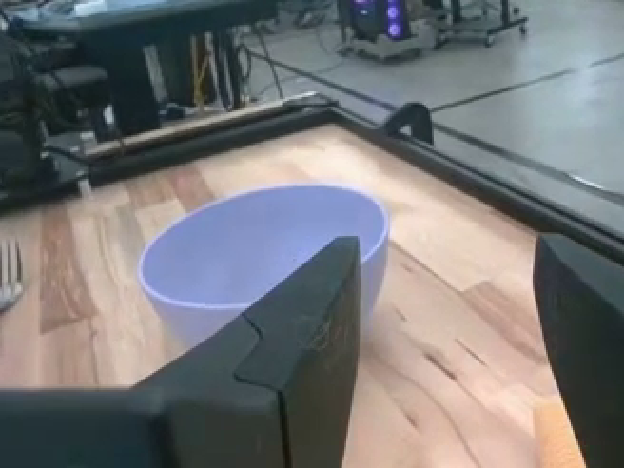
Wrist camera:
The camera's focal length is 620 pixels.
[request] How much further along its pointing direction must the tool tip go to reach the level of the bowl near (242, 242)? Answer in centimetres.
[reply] 28.3cm
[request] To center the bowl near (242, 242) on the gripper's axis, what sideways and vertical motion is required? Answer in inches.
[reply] 4.4in to the left; 6.0in down
